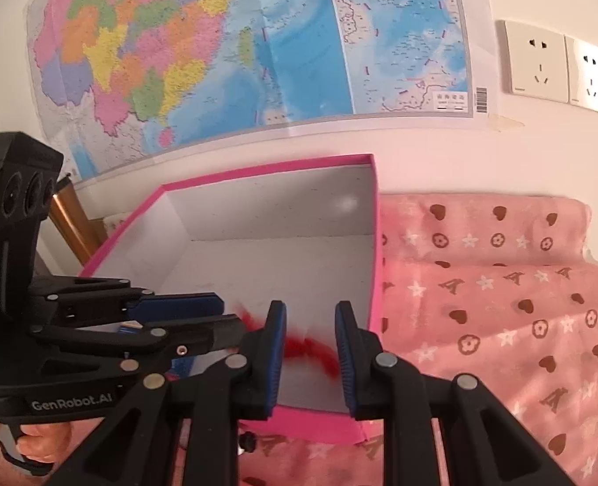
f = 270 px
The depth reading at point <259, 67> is 25.6 centimeters.
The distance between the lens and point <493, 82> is 18.8 centimeters.
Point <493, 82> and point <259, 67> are 25.6 centimeters apart.
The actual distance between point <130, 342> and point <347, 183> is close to 25.3 centimeters.
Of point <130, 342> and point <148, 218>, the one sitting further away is point <148, 218>.
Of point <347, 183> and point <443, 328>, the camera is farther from point <347, 183>.
